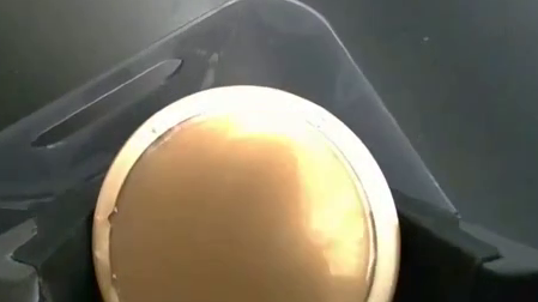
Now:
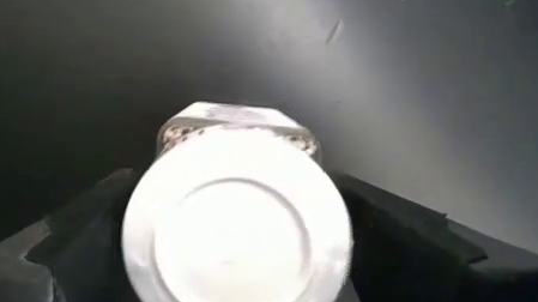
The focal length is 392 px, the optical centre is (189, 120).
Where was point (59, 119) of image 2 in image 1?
out of view
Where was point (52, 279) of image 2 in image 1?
on the gripper
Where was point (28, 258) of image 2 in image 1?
on the gripper
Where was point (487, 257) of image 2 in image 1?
on the gripper
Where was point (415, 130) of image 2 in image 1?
out of view
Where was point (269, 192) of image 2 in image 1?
out of view
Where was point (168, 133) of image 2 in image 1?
out of view
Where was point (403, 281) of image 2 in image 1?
on the gripper
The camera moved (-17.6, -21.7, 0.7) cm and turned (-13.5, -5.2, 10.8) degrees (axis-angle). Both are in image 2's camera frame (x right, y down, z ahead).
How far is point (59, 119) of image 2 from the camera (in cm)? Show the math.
In image 1: out of view, so can't triangulate
Estimated depth ≈ 19.8 cm
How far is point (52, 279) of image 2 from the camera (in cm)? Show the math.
In image 1: it moves with the camera, so can't triangulate
Estimated depth ≈ 6.0 cm
